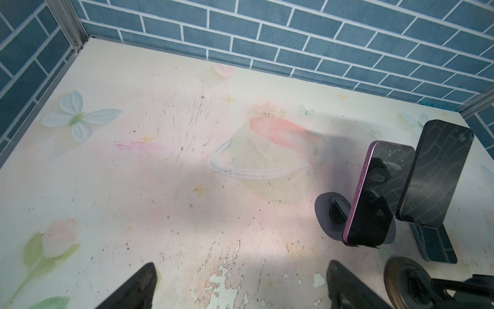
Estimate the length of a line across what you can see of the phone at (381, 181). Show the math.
Actual size ≈ 14.5 cm
Edges: (361, 244), (394, 143)
Size in pixels = √((394 - 361)² + (244 - 143)²) = 106 px
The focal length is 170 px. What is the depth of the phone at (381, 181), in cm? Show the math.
Distance from the camera = focal length · actual size / size in pixels = 170 · 14.5 / 106 = 23.3 cm
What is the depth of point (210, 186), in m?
0.31
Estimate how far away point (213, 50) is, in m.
0.47
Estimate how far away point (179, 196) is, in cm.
29.0
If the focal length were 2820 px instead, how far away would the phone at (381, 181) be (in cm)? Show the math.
Distance from the camera = focal length · actual size / size in pixels = 2820 · 14.5 / 106 = 385.8 cm
